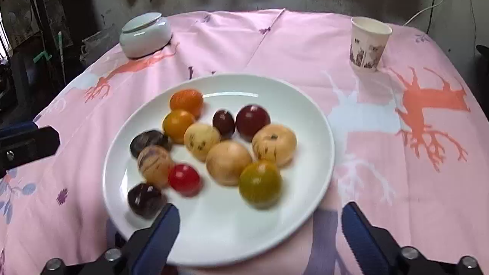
1. Which way should the dark round fruit seen at column 145, row 199 be pushed to move it toward the nearest side edge of the photo, left or right?
left
2. Moving sideways, through which edge could the dark round fruit seen at column 145, row 199 leave the frame only after the longer trip: right or left?
right
